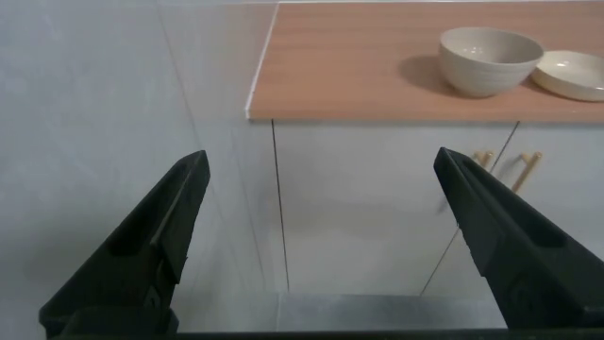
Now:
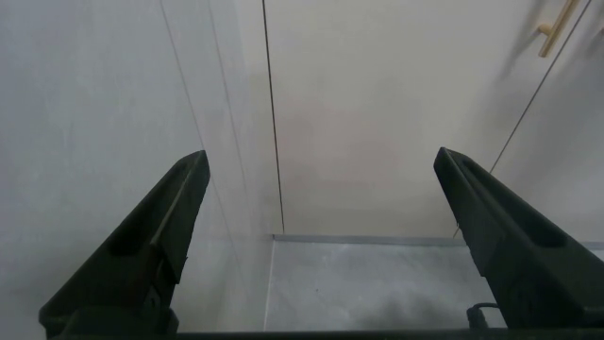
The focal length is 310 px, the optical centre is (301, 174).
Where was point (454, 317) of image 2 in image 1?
out of view
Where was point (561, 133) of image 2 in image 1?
hidden
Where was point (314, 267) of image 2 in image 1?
[313, 314]
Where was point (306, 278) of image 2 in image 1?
[307, 323]
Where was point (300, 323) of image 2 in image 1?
out of view
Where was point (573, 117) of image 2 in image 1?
hidden
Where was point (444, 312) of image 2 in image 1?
out of view
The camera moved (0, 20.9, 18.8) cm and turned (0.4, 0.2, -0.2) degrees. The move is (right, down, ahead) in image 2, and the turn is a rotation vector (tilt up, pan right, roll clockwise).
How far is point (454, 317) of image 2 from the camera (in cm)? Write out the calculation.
Same point in image 1: out of view, so can't triangulate
Depth ≈ 69.2 cm
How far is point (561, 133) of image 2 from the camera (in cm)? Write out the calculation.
Same point in image 1: hidden, so can't triangulate
Depth ≈ 59.1 cm
